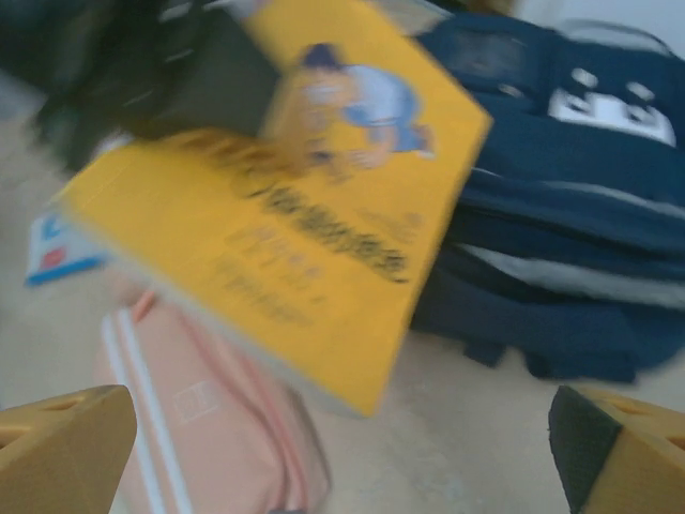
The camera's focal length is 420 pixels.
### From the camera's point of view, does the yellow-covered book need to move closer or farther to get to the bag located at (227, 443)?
farther

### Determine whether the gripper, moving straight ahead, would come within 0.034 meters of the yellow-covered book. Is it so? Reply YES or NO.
YES

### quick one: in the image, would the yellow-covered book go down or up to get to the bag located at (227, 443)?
down

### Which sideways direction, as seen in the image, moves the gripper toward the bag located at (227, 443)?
left

